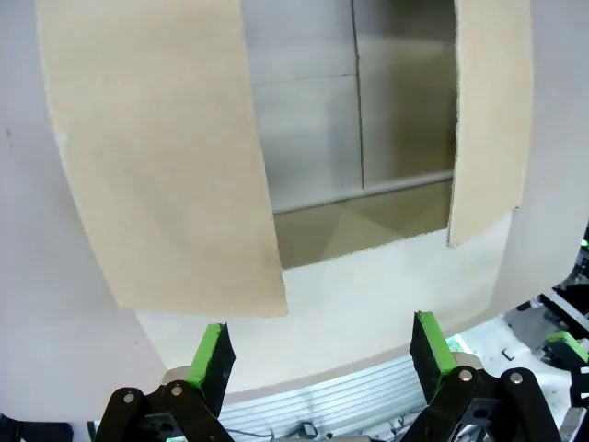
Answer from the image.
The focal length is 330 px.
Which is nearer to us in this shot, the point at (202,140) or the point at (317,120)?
the point at (202,140)
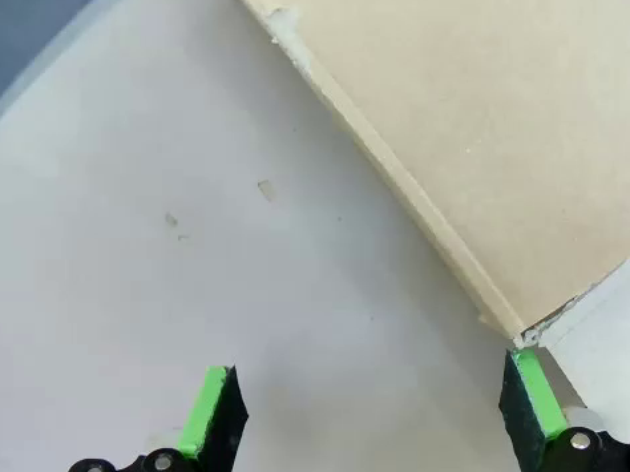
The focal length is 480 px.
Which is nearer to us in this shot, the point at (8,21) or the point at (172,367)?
the point at (172,367)
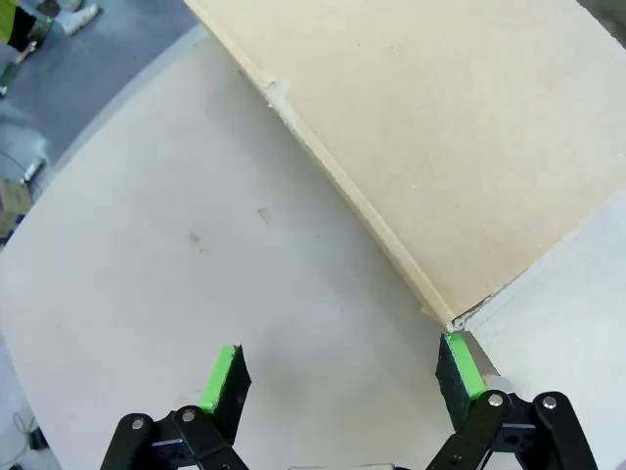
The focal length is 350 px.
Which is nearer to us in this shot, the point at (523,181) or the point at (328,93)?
the point at (523,181)
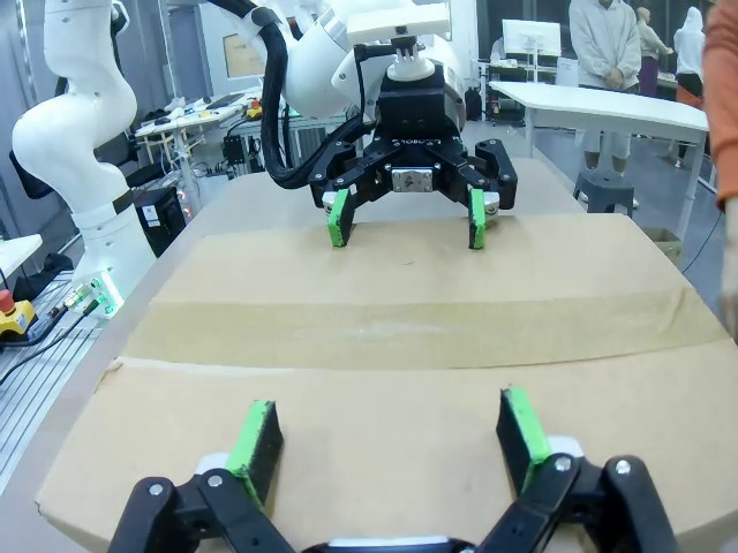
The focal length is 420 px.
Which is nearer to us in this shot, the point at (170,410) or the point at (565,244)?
the point at (170,410)
